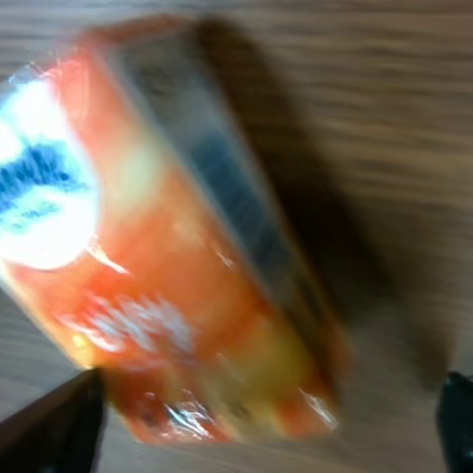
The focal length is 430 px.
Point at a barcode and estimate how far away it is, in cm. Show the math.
Location: (216, 166)
Edges: (201, 140), (282, 268)
Size in pixels = sqrt((282 - 201)**2 + (268 - 140)**2) = 151 px
Real size ~ 2.6 cm
Depth = focal length * real size / size in pixels = 430 * 2.6 / 151 = 7.4 cm
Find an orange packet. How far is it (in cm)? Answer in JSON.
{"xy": [96, 189], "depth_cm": 6.3}
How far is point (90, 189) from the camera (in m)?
0.063
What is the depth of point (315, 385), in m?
0.077
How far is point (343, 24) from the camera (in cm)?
6.9
